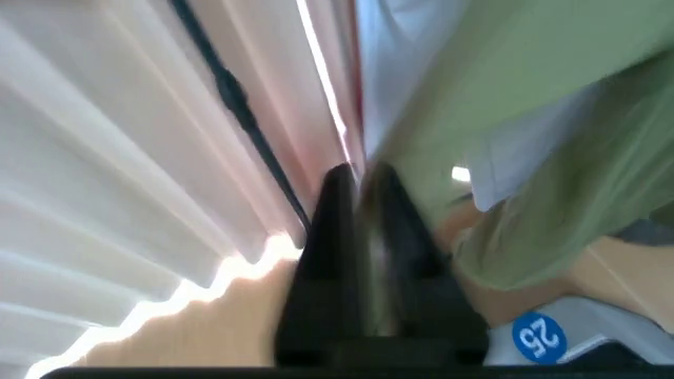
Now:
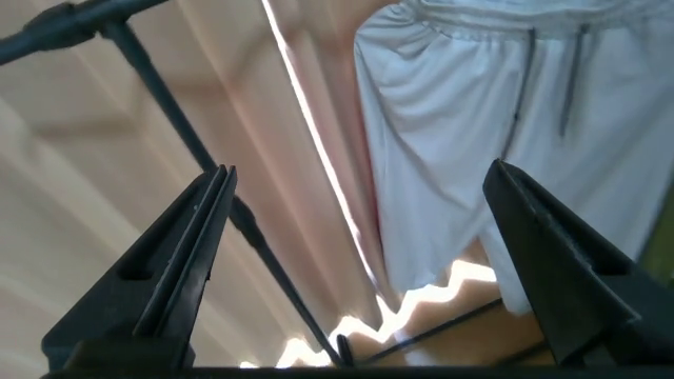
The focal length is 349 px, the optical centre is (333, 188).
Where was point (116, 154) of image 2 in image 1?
[75, 25]
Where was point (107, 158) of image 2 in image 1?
[65, 30]
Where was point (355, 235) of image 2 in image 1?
[342, 134]
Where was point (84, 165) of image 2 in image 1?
[38, 36]
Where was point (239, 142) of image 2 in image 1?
[217, 19]
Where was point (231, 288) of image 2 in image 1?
[214, 186]
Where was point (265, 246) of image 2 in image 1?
[257, 128]
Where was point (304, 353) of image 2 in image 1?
[288, 251]
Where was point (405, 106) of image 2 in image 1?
out of view
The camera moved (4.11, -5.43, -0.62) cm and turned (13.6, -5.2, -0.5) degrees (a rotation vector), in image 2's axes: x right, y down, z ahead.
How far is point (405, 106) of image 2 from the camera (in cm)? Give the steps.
Same point in image 1: out of view, so can't triangulate
Depth by eye: about 58.4 cm
